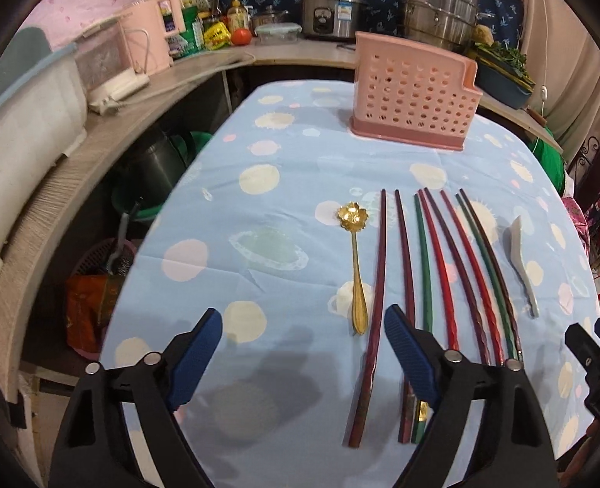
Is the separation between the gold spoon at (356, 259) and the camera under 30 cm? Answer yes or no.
Yes.

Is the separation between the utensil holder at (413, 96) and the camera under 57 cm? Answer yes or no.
Yes.

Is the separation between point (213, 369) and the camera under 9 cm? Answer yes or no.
No.

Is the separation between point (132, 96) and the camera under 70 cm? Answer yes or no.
Yes.

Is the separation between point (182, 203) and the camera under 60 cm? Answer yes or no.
Yes.

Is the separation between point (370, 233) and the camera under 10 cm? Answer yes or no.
No.

